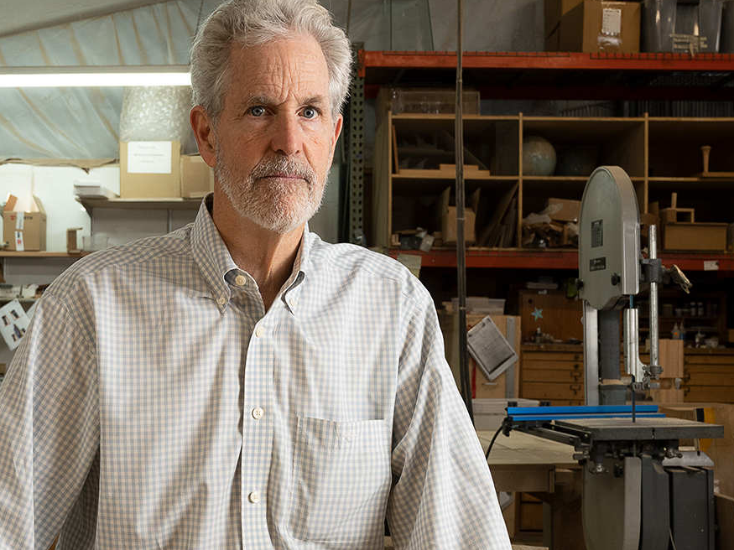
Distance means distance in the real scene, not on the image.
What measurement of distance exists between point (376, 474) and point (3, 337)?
5538mm

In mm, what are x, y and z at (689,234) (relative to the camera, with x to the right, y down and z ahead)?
(1683, -209, 5423)

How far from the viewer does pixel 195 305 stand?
1265mm

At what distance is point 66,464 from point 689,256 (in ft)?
15.3

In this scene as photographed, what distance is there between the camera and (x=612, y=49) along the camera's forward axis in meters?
5.56

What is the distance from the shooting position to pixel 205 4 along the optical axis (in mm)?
6625

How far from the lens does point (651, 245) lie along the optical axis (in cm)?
285

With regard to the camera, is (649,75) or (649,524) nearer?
(649,524)

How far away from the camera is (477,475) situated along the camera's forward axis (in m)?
1.28

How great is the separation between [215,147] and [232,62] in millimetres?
123

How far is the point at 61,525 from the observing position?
1233 mm

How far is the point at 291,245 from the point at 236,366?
20cm

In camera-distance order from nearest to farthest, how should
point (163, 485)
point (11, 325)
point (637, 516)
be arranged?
1. point (163, 485)
2. point (637, 516)
3. point (11, 325)

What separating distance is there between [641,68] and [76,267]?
4762 millimetres

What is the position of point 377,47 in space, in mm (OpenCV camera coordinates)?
(41, -1463, 6337)

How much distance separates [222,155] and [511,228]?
4.22 meters

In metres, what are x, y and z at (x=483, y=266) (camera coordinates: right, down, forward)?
(0.62, -0.04, 5.45)

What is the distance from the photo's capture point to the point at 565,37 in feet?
19.2

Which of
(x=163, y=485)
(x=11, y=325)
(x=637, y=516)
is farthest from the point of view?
(x=11, y=325)

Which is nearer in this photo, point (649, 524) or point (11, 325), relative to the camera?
point (649, 524)

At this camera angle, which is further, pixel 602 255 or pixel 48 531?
pixel 602 255

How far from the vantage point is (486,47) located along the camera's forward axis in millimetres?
6366

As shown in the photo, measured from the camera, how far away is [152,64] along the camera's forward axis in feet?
18.8
